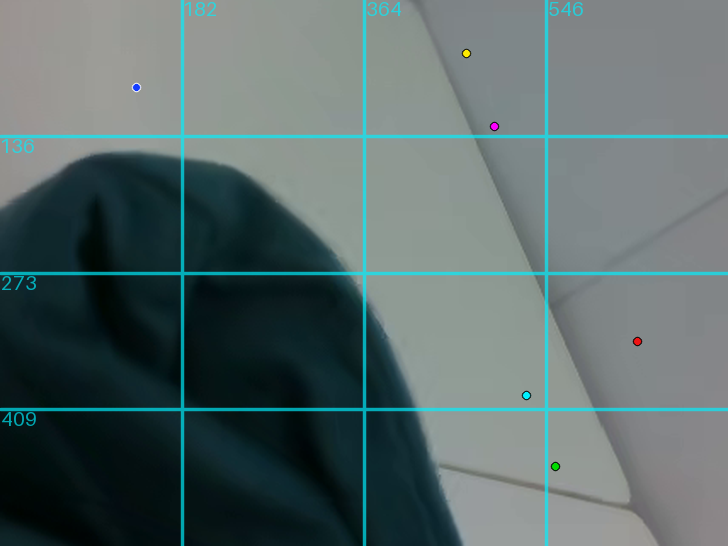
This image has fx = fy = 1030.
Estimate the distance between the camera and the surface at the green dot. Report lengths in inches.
around 29.0 inches

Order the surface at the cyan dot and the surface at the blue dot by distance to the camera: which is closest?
the surface at the blue dot

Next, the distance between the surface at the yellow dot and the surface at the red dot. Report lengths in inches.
around 13.8 inches

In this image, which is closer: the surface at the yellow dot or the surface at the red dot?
the surface at the red dot

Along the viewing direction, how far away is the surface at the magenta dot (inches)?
around 39.9 inches

